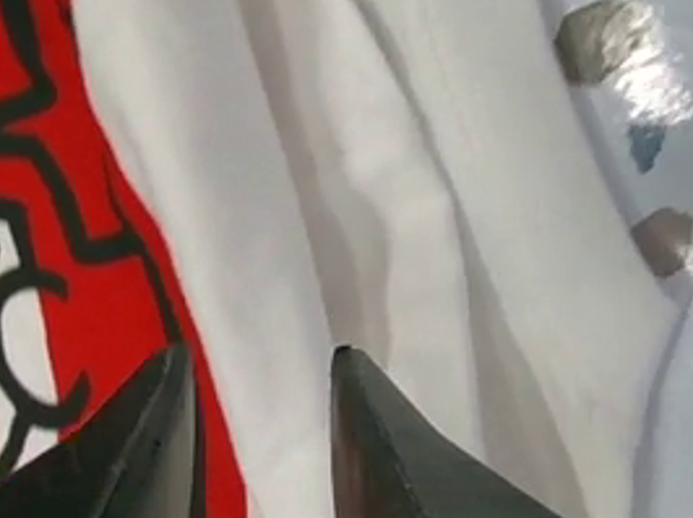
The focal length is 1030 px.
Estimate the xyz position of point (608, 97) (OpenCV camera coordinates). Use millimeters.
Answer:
(49, -31, 198)

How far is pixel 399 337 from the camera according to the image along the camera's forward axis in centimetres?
23.8

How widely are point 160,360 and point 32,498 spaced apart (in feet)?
0.160

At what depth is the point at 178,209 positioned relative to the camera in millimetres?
206

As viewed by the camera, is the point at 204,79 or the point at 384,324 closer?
the point at 204,79

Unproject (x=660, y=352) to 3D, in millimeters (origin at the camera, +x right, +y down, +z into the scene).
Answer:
(61, 18, 205)

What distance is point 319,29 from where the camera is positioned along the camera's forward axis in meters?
0.229

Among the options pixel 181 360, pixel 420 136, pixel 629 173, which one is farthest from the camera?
pixel 420 136

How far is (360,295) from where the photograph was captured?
0.241 metres

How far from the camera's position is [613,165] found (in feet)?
0.660

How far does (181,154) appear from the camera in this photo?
0.204 meters

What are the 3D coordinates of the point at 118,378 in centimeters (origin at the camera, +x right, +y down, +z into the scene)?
(-5.7, 3.0, 25.1)

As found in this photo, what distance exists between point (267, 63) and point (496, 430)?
99 millimetres

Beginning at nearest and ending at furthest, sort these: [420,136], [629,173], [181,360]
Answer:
[181,360] → [629,173] → [420,136]

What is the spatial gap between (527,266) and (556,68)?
0.041 m

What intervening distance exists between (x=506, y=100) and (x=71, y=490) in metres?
0.141

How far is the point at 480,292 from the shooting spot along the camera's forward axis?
0.732 feet

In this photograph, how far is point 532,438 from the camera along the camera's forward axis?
22.5cm

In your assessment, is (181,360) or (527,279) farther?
(527,279)

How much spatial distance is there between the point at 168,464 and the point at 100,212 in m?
0.146

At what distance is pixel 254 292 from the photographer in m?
0.210

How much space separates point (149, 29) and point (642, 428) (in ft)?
0.414

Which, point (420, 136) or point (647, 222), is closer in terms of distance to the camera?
point (647, 222)
